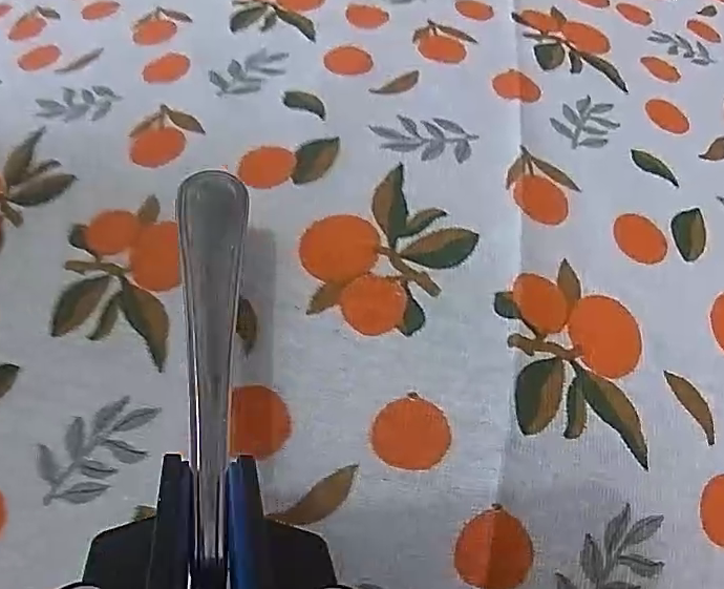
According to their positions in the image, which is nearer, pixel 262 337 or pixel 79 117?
pixel 262 337

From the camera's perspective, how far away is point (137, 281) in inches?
7.52

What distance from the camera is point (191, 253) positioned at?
161 millimetres

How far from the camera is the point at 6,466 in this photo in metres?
0.15

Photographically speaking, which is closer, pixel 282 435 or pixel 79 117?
pixel 282 435

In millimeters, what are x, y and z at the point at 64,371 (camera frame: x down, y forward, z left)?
(22, 171, 85)

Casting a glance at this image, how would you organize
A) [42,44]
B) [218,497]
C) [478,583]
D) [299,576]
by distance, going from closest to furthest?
[299,576] < [218,497] < [478,583] < [42,44]

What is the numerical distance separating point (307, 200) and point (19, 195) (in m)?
0.11

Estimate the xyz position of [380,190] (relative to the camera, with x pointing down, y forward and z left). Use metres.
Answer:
(-0.035, 0.216, -0.007)

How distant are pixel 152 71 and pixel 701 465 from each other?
0.826 ft

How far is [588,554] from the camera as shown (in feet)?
0.49

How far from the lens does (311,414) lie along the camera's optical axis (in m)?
0.17

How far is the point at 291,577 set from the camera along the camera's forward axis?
3.48 inches

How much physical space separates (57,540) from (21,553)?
11 millimetres

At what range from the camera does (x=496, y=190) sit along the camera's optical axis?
0.22 m

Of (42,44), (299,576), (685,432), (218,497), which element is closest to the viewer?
(299,576)

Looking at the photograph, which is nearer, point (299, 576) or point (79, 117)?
point (299, 576)

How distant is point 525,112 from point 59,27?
0.745ft

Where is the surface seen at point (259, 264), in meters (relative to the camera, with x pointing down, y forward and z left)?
(-0.009, 0.196, 0.031)

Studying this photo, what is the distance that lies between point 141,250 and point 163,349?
39 millimetres

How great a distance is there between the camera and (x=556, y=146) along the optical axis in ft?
0.77

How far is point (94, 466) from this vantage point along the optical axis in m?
0.16

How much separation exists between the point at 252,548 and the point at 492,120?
0.639 feet
